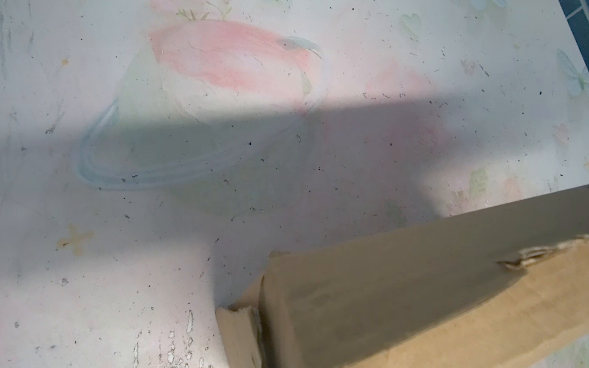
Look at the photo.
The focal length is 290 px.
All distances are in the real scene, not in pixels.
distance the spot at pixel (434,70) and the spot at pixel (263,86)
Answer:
25.5cm
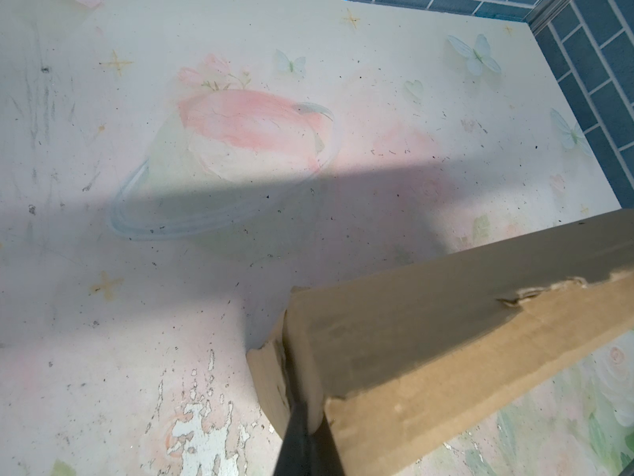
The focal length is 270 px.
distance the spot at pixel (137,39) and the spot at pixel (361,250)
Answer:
33.3cm
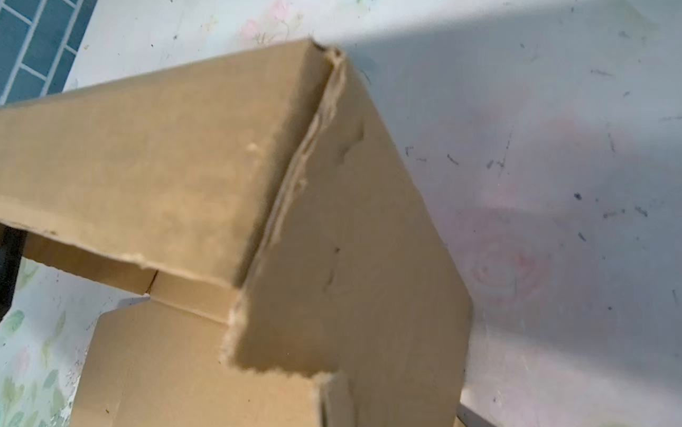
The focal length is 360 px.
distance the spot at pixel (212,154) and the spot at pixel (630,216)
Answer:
19.1cm
